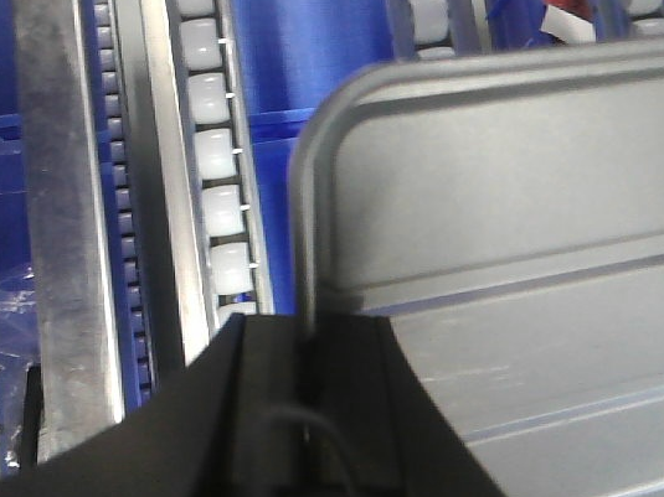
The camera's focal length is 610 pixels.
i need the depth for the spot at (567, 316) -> Somewhere near 16.0 centimetres.
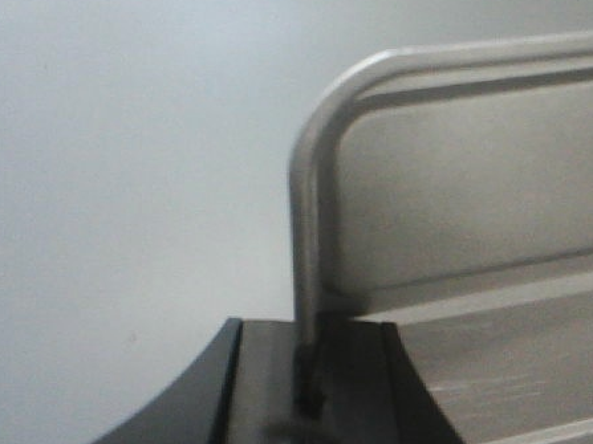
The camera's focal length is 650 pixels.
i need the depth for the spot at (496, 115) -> Somewhere near 12.9 centimetres.
